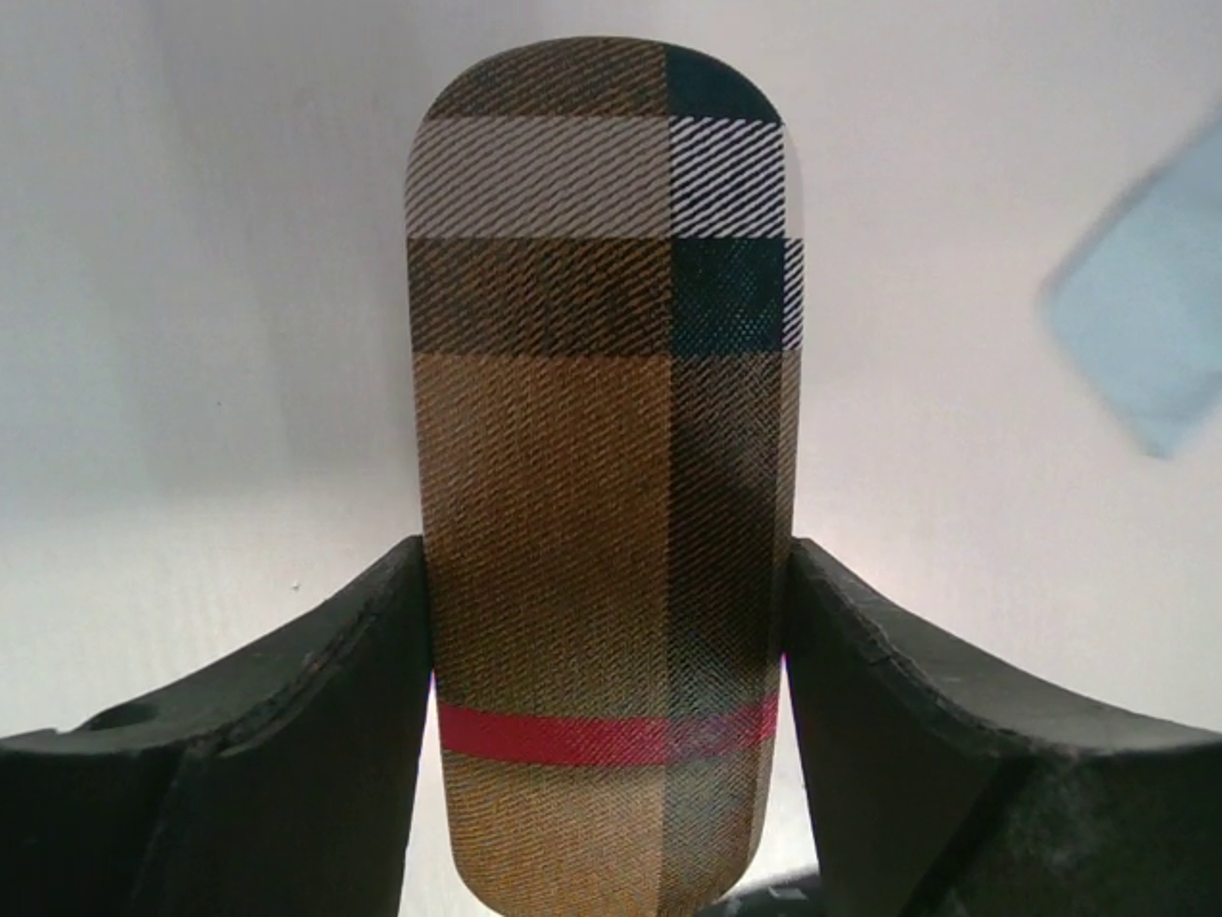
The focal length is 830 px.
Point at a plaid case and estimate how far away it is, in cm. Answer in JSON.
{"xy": [608, 252], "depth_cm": 12.0}
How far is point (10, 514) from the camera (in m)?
0.185
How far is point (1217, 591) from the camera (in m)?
0.262
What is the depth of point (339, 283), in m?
0.190
